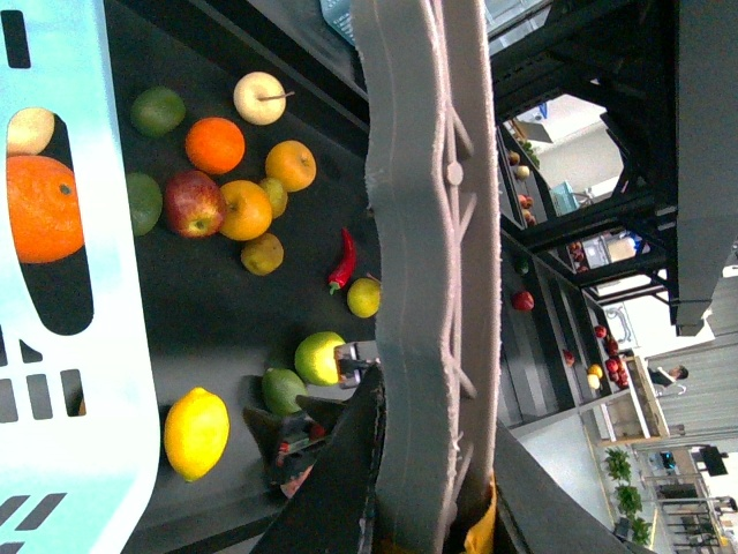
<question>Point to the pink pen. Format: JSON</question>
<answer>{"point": null}</answer>
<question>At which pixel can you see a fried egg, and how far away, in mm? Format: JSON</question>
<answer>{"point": null, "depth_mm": null}</answer>
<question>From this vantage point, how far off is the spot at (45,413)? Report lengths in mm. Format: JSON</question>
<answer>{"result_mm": 236}</answer>
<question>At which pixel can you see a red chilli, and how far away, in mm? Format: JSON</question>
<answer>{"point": [348, 261], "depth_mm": 829}</answer>
